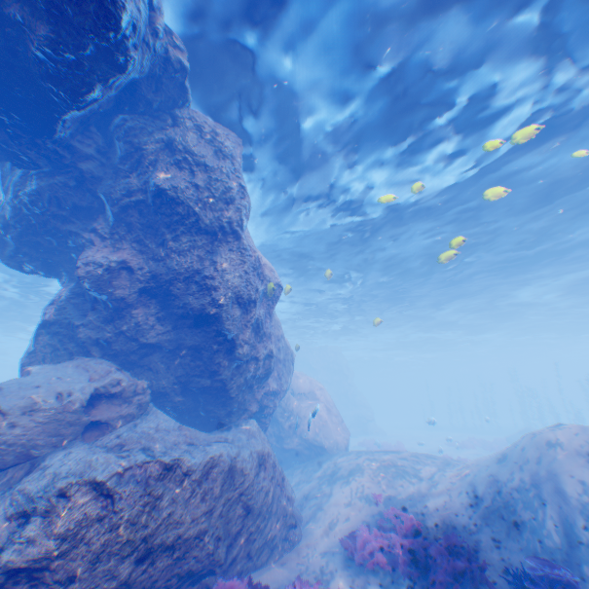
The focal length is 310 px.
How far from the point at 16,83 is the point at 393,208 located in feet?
43.6

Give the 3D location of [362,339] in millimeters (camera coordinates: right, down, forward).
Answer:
(9843, 6422, 45192)

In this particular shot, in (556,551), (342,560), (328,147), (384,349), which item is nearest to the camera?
(556,551)

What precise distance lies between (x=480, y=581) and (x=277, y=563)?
5.11 metres

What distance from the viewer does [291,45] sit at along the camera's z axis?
25.6 ft

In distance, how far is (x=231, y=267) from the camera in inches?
355

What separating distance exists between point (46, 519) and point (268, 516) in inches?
216

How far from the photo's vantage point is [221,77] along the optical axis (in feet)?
27.9

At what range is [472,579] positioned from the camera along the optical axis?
730 centimetres

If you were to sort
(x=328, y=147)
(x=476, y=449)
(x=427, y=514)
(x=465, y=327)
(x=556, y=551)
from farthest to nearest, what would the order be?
(x=465, y=327) > (x=476, y=449) > (x=328, y=147) > (x=427, y=514) > (x=556, y=551)

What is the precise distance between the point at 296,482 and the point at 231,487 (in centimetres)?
870

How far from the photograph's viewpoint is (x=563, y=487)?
768 centimetres

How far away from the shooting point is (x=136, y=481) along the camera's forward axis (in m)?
5.68

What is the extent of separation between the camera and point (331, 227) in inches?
632

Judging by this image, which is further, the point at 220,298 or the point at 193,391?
the point at 193,391

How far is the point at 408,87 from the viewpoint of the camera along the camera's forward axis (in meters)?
8.94

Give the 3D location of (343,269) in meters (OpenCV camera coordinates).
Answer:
(3.30, -1.74, 21.18)

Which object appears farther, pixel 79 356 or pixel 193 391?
pixel 193 391

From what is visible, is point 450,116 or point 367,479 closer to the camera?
point 450,116

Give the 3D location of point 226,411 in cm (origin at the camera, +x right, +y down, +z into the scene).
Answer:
(-222, 379, 1018)

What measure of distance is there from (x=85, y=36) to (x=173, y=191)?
3631mm

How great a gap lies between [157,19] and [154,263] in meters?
5.45

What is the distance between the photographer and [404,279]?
2335 cm
